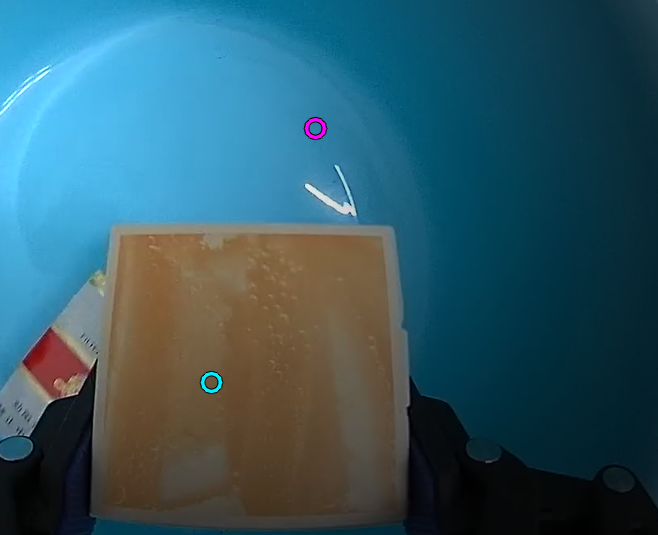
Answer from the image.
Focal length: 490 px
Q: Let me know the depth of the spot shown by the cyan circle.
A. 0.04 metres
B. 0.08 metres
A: B
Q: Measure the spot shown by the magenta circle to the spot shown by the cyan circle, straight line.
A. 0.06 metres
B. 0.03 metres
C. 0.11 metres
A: C
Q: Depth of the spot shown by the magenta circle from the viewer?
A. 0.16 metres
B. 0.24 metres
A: A
